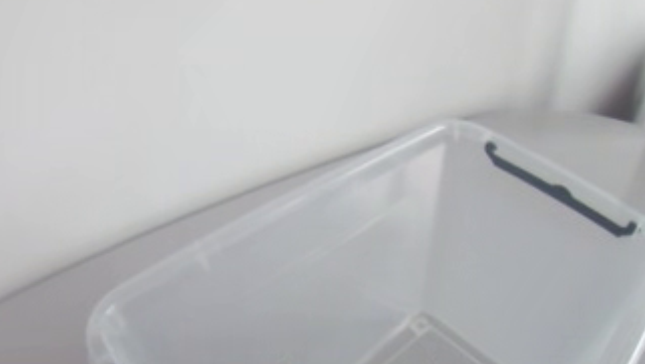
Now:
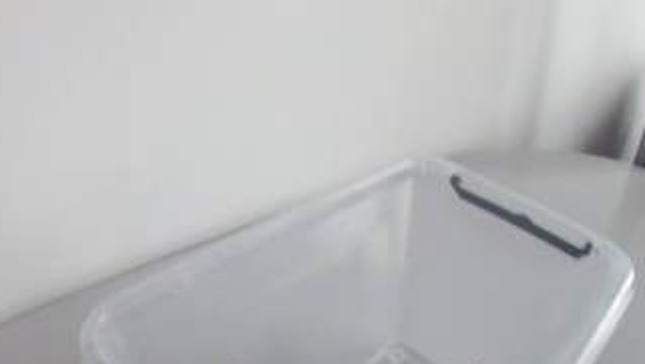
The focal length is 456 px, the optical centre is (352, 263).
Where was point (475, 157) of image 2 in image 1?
[496, 117]
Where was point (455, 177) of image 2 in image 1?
[489, 144]
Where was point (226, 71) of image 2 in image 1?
[237, 25]
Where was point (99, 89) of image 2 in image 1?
[101, 48]
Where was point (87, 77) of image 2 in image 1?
[88, 36]
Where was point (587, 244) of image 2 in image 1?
[630, 223]
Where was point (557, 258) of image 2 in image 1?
[598, 235]
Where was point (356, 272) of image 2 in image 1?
[383, 243]
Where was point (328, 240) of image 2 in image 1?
[356, 210]
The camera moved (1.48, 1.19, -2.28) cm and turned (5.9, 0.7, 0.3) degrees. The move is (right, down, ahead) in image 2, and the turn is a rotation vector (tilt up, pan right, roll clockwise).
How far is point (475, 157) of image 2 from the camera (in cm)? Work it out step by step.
Same point in image 1: (496, 117)
Lens distortion: too large to triangulate
Depth ≈ 77.7 cm
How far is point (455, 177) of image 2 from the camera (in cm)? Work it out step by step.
Same point in image 1: (489, 144)
Lens distortion: too large to triangulate
Depth ≈ 33.8 cm
